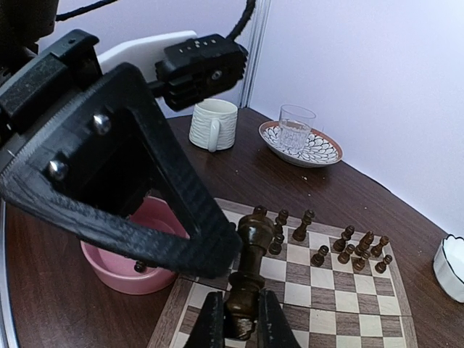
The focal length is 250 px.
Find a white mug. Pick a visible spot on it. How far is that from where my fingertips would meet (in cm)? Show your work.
Where the fingertips would meet: pixel (239, 304), depth ≈ 9.2 cm
White mug: pixel (213, 126), depth ≈ 45.4 cm
Forward = object depth - fingertip depth = 45.4 - 9.2 = 36.2 cm
Right of the fingertips ≈ -4.3 cm
Down from the fingertips ≈ -14.0 cm
Total distance = sqrt(forward^2 + right^2 + down^2) = sqrt(36.2^2 + (-4.3)^2 + (-14.0)^2) = 39.1 cm
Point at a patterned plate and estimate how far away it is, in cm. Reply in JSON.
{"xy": [321, 151], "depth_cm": 58.6}
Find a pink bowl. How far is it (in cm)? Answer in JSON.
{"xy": [119, 279], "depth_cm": 20.5}
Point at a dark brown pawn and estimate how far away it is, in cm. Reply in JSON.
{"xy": [317, 257], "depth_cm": 27.5}
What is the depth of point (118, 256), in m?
0.25
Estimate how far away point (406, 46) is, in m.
0.42
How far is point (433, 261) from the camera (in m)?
0.32
